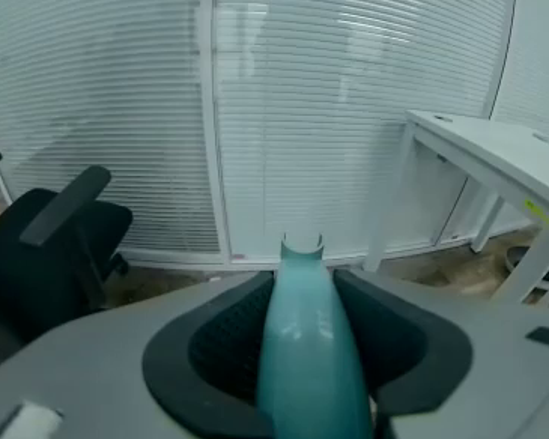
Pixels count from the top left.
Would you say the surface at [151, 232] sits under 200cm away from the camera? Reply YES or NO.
YES.

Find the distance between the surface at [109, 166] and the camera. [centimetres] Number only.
73.3

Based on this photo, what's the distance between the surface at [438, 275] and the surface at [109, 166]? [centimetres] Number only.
153.1

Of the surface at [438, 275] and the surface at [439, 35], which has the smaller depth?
surface at [439, 35]

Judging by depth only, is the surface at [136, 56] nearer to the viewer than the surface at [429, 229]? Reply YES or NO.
YES.

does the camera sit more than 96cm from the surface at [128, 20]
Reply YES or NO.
NO.

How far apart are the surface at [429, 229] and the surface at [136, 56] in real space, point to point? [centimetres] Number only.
141.8

